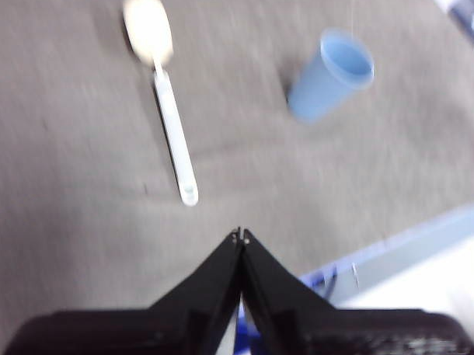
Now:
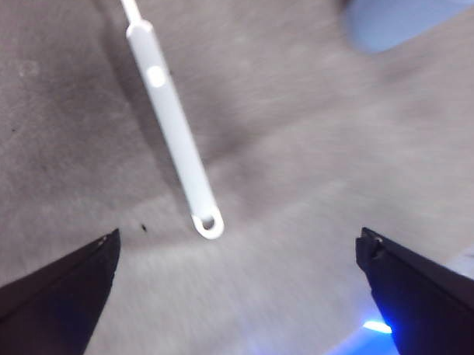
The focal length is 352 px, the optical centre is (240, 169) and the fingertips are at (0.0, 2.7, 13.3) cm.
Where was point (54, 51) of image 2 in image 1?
[107, 85]
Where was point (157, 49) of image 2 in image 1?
[172, 93]
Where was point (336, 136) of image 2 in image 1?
[277, 161]
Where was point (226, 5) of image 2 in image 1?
[214, 79]
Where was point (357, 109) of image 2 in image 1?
[291, 148]
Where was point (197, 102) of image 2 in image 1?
[191, 126]
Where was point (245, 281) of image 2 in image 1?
[209, 234]
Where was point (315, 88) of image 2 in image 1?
[266, 132]
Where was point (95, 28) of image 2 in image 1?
[134, 79]
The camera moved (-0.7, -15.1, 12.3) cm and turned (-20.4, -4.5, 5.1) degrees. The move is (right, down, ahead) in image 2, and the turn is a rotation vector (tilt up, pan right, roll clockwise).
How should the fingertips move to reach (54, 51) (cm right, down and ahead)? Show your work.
In image 1: (107, 85)
Lens distortion: small
With the camera's turn undone = (107, 85) rotated by (20.4, 4.5, -5.1) degrees = (106, -48)
Disparity in y = -48 − 51 = -99 px
Pixels from centre = -48 − 169 = -217 px
Depth = (focal length × move down − pixels from centre × move ahead) ÷ disparity = (352 × (-15.1) − (-217) × 12.3) ÷ (-99) = (-5315.2 − (-2669.1)) ÷ (-99) = -2646.1 ÷ (-99) = 26.7 cm
Right of the camera ≈ -13.9 cm
Down from the camera ≈ -9.0 cm
Offset = (right, down, depth) − fingertips = (-13.9, -9.0, 26.7) − (0.0, 2.7, 13.3) = (-13.9, -11.7, 13.4) cm
Would closing now pinch that exact spot? no
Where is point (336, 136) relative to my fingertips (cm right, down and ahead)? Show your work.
In image 1: (277, 161)
Lens distortion: small
With the camera's turn undone = (277, 161) rotated by (20.4, 4.5, -5.1) degrees = (303, 23)
Disparity in y = 23 − 136 = -113 px
Pixels from centre = 23 − 169 = -146 px
Depth = (focal length × move down − pixels from centre × move ahead) ÷ disparity = (352 × (-15.1) − (-146) × 12.3) ÷ (-113) = (-5315.2 − (-1795.8)) ÷ (-113) = -3519.4 ÷ (-113) = 31.1 cm
Right of the camera = (x − centre x) × depth ÷ focal length = (336 − 240) × 31.1 ÷ 352 = 8.5 cm
Down from the camera = (y − centre y) × depth ÷ focal length = (136 − 169) × 31.1 ÷ 352 = -2.9 cm
Offset = (right, down, depth) − fingertips = (8.5, -2.9, 31.1) − (0.0, 2.7, 13.3) = (8.5, -5.6, 17.8) cm
Would closing now pinch that exact spot? no
